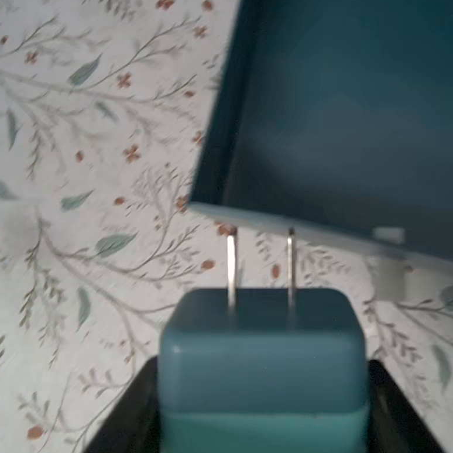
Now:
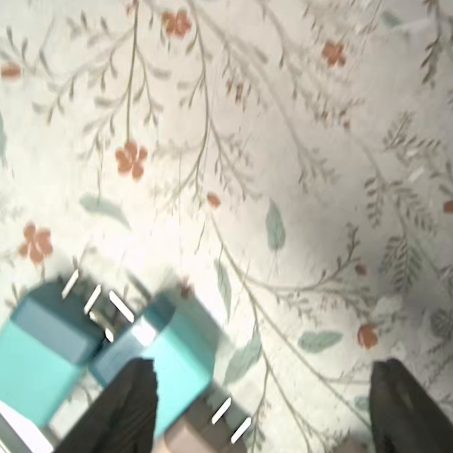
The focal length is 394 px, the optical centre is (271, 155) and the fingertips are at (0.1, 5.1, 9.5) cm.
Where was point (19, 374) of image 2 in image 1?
out of view
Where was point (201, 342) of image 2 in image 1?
out of view
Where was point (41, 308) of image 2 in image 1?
out of view
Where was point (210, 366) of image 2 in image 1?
out of view
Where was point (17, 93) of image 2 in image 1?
[40, 451]
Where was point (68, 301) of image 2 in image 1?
out of view
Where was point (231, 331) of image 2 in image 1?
out of view
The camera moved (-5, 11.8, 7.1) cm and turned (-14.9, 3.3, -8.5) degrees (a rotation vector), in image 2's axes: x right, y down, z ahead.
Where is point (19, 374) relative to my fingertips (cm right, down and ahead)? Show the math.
Same point in image 1: out of view, so can't triangulate
Depth ≈ 18.1 cm
Right of the camera ≈ -11.6 cm
Down from the camera ≈ 9.4 cm
From the fingertips = (right, down, depth) − fingertips = (-11.6, 9.4, 18.1) − (0.1, 5.1, 9.5) = (-11.7, 4.3, 8.6) cm
Between the fingers? no
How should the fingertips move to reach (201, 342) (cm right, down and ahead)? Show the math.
Same point in image 1: out of view, so can't triangulate
Depth ≈ 20.0 cm
Right of the camera ≈ -3.5 cm
Down from the camera ≈ 8.9 cm
From the fingertips = (right, down, depth) − fingertips = (-3.5, 8.9, 20.0) − (0.1, 5.1, 9.5) = (-3.6, 3.8, 10.5) cm
Between the fingers? no
